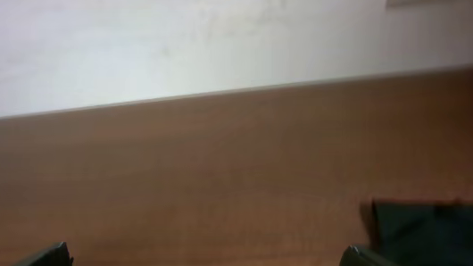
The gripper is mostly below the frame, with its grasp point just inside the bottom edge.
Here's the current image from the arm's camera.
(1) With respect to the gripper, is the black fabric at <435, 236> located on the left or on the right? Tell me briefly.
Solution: Right for the black fabric at <435, 236>.
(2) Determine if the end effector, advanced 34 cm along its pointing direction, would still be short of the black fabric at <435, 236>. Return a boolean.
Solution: False
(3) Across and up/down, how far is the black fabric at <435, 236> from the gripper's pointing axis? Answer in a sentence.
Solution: It's 21.1 cm to the right and 11.0 cm down.
